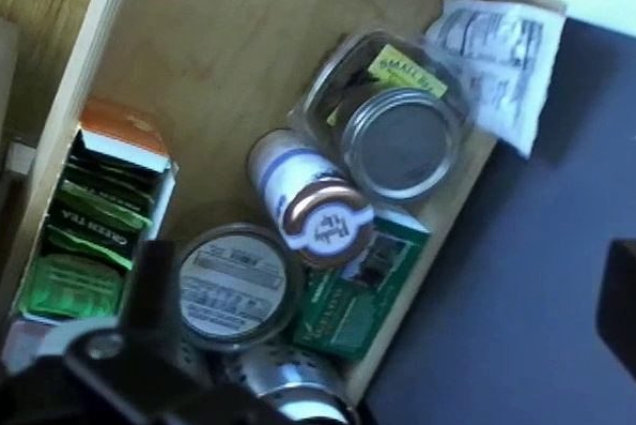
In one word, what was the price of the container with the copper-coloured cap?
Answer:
Unknown
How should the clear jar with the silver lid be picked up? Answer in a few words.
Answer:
Gently, gripping its sides
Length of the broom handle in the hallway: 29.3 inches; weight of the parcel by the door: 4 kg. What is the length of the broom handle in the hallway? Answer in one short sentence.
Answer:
The broom handle is 29.3 inches long.
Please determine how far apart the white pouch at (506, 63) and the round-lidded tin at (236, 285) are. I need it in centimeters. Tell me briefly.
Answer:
28.0 centimeters
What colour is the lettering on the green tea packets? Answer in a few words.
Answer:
White or pale
